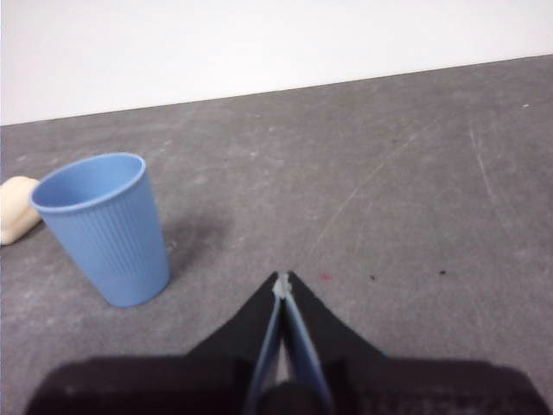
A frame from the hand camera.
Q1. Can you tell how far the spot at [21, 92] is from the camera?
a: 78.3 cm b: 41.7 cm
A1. a

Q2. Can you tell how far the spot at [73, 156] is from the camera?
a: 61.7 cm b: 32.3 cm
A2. a

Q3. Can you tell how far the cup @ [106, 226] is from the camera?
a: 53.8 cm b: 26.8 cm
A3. b

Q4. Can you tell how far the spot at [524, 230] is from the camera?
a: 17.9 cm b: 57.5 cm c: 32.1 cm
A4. c

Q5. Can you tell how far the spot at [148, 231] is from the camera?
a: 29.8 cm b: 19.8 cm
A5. a

